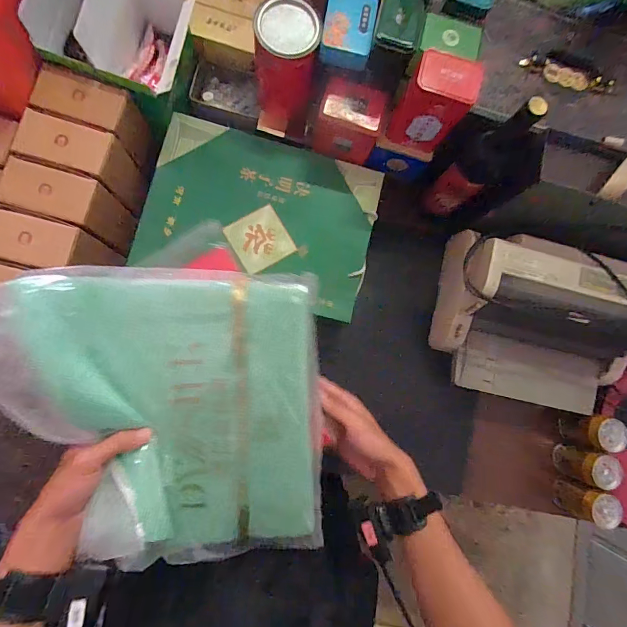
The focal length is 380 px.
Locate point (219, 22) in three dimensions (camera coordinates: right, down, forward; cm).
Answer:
(-15.8, -49.0, 63.2)

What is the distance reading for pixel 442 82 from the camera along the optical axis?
49.2 cm

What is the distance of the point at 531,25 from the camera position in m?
0.537

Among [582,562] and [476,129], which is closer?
[476,129]

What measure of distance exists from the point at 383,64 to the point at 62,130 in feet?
1.510

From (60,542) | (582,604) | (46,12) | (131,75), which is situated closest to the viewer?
(60,542)

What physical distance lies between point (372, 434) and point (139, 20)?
71.4 cm

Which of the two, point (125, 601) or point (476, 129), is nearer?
point (125, 601)

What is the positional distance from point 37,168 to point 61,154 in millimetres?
36

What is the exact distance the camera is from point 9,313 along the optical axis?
0.332m

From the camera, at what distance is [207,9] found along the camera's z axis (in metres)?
0.631

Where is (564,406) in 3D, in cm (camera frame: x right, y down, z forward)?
(47.5, 17.7, 71.1)

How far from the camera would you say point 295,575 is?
434 millimetres

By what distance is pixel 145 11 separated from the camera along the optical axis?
0.606 meters

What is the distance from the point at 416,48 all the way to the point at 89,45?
444mm

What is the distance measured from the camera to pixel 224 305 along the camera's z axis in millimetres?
399

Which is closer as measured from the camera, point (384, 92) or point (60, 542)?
point (60, 542)

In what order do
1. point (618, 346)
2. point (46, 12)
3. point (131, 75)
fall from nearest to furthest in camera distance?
point (46, 12) < point (131, 75) < point (618, 346)

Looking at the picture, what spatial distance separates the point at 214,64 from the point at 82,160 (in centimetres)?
31.4

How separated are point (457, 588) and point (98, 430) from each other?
1.313 ft

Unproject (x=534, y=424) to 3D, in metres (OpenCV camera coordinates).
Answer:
(0.452, 0.227, 0.768)

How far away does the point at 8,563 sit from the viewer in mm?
337

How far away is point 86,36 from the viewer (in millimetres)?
500
